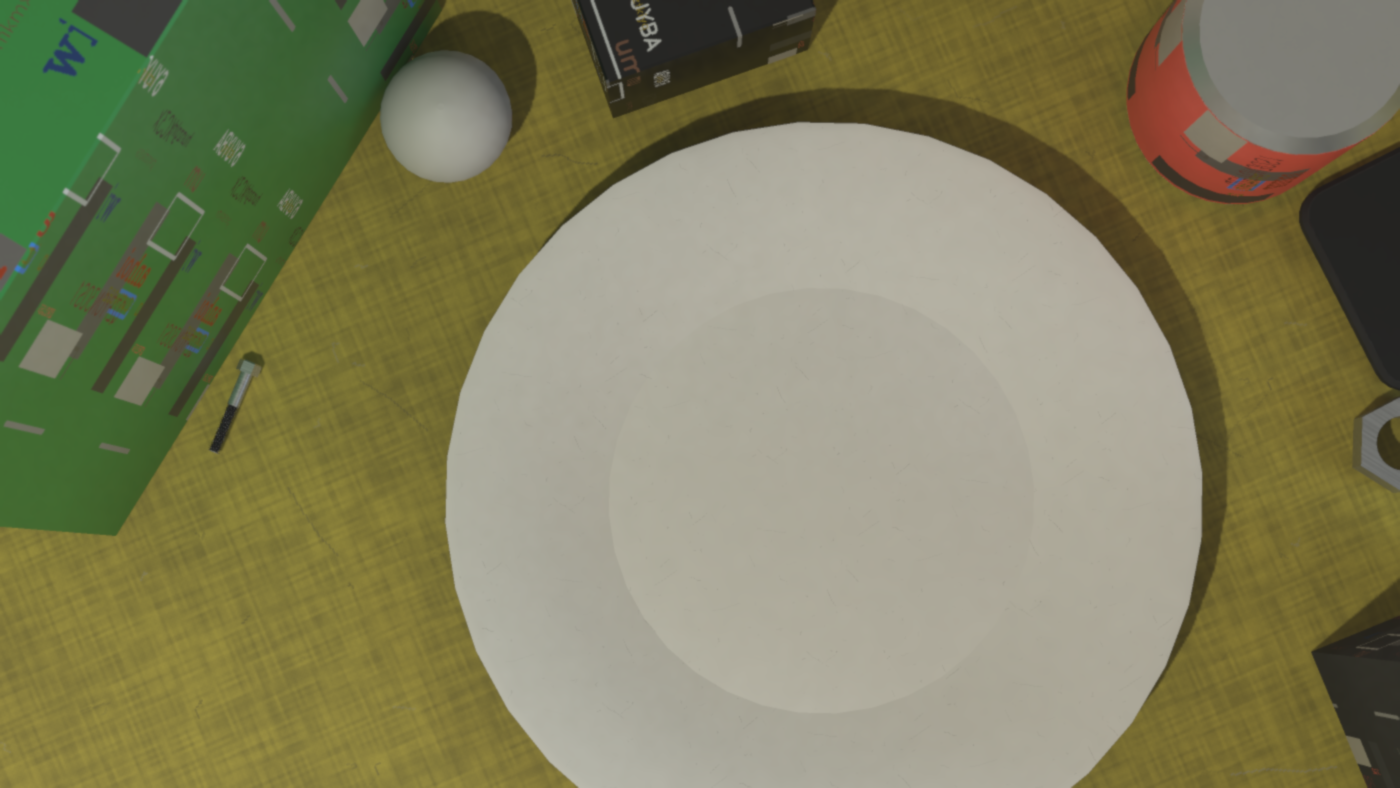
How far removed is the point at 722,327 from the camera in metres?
0.972

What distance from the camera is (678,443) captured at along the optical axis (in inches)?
38.18

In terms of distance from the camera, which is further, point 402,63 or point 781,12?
point 402,63

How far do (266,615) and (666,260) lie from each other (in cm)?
16.4

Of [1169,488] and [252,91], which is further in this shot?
[1169,488]

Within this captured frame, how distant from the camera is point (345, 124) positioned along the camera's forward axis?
939mm

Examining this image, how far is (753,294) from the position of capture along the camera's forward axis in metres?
0.972

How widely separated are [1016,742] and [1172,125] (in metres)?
0.191

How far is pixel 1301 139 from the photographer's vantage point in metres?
0.857

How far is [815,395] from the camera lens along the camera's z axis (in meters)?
0.971

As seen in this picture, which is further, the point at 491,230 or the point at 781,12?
the point at 491,230

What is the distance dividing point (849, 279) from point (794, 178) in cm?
3.6

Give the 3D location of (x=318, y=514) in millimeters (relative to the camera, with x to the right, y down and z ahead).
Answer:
(-117, 37, 973)

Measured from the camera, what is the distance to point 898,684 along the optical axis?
3.168 feet

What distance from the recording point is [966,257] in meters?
0.965

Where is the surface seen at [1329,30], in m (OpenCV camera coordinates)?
(0.171, -0.099, 0.858)

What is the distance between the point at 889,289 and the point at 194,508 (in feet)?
0.734

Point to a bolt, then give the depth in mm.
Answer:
(235,400), 970 mm
